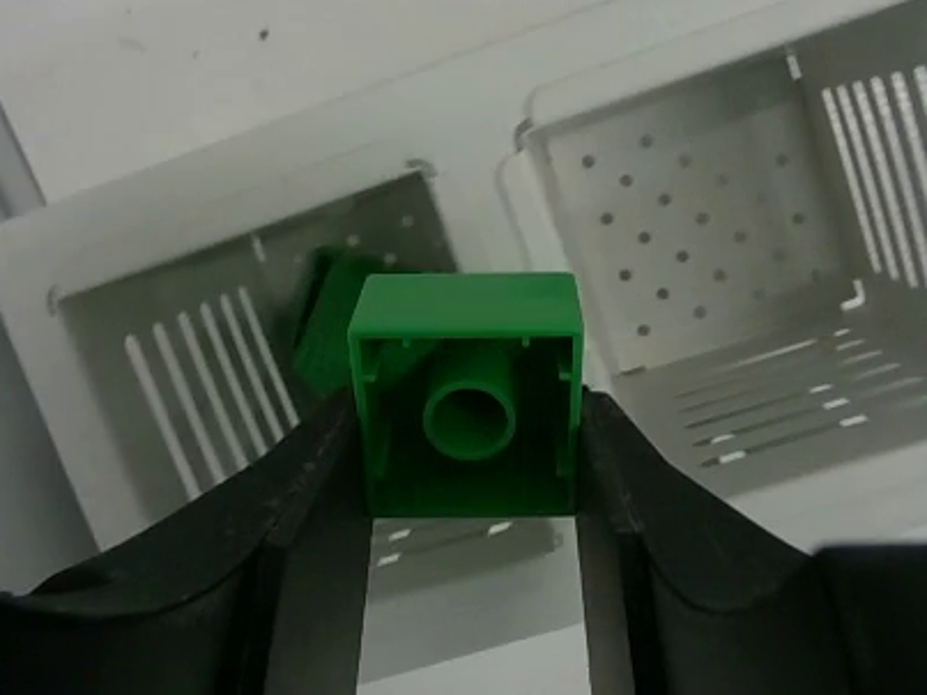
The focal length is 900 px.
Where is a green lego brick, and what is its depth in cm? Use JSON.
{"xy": [465, 357], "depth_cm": 13.4}
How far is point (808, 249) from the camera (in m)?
0.26
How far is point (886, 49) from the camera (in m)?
0.18
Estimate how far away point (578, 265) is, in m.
0.26
